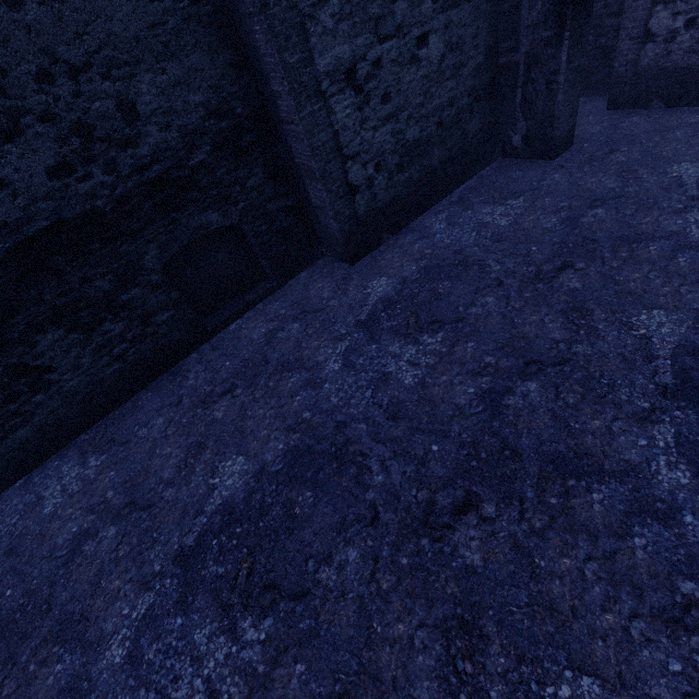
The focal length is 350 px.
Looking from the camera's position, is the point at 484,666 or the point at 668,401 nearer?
the point at 484,666

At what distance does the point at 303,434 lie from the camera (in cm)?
393

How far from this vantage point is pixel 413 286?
5137mm

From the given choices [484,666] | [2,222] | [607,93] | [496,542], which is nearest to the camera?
[484,666]

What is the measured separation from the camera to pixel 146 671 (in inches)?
110

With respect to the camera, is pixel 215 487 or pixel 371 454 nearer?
pixel 371 454

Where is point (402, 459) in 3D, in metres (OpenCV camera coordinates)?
(0.51, 1.06, 3.36)

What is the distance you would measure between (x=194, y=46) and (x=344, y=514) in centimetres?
548

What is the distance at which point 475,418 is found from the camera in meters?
3.42

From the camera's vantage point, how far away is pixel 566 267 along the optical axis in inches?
175

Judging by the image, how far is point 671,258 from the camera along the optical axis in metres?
4.04

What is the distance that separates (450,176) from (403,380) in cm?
459

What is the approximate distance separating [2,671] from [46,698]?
2.20ft

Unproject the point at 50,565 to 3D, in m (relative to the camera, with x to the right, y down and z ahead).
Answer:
(-3.22, 2.32, 3.76)

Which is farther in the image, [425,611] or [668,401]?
[668,401]

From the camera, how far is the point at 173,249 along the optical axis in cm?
489

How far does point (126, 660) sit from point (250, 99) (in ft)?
20.6

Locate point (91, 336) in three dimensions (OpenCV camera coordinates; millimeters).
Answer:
(-3473, -169, 4699)

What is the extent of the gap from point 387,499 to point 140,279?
4279 millimetres

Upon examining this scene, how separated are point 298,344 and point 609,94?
7995 millimetres

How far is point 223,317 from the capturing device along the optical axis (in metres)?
5.89

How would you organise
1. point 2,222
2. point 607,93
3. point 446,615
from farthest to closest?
point 607,93, point 2,222, point 446,615

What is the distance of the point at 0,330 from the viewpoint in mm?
4078
